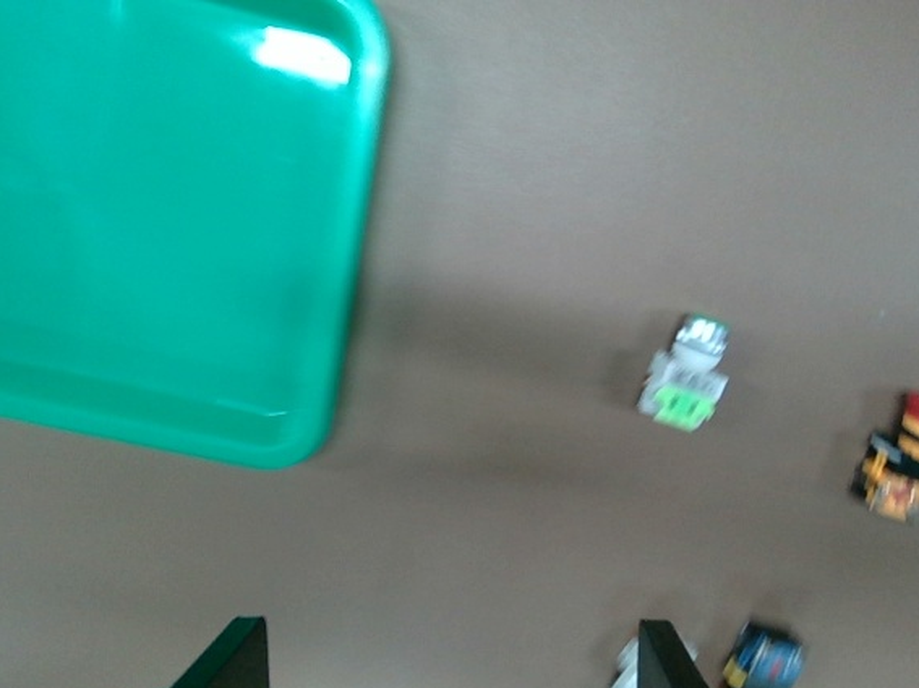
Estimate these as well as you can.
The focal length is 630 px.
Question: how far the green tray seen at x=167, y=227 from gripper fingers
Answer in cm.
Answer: 30.2cm

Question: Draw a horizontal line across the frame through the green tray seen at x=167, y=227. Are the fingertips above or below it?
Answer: Below

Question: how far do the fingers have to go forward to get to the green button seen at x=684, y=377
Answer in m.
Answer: 0.203m

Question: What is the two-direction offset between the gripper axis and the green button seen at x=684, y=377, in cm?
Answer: Right by 11.9cm, up by 5.5cm

